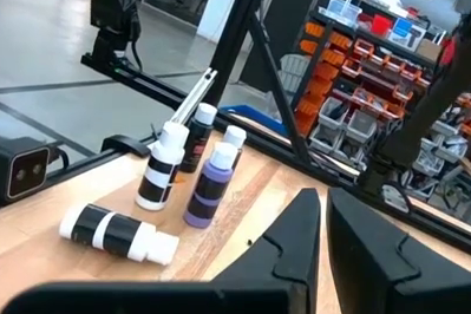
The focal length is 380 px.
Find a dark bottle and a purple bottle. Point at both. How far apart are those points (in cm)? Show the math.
Dark bottle: pixel (202, 123), depth ≈ 52.4 cm
Purple bottle: pixel (215, 176), depth ≈ 41.6 cm
Gap in the image plane ≈ 7.2 cm
Depth gap = 52.4 - 41.6 = 10.8 cm
Straight-line distance = √(gap in the image plane² + depth gap²) = √(7.2² + 10.8²) = 13.0 cm
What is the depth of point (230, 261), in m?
0.41
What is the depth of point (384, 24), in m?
2.29
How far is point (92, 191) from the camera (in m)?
0.41
